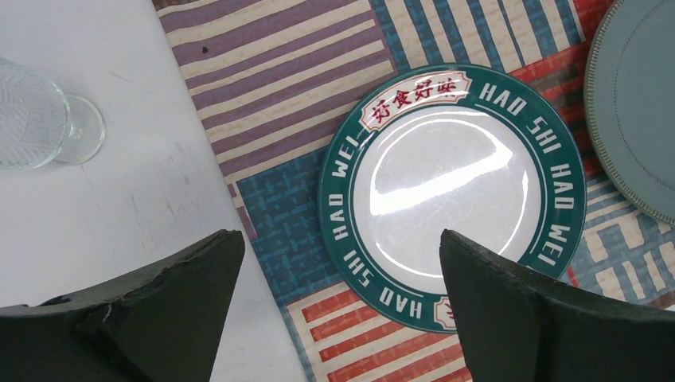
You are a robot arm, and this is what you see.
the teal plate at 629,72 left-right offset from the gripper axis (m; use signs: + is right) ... 0.226
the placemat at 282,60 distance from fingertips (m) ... 0.179
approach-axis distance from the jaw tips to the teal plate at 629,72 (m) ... 0.164
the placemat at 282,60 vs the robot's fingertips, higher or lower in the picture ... higher
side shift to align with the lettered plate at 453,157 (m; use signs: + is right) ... 0.088
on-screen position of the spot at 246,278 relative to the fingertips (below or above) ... below
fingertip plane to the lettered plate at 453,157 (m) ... 0.114
